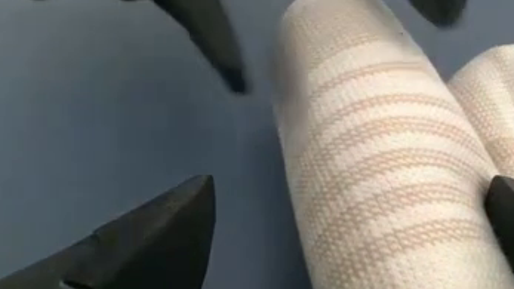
How far would my fingertips travel in a straight line to get to the roll @ (382, 184) in cm? -> 1.3
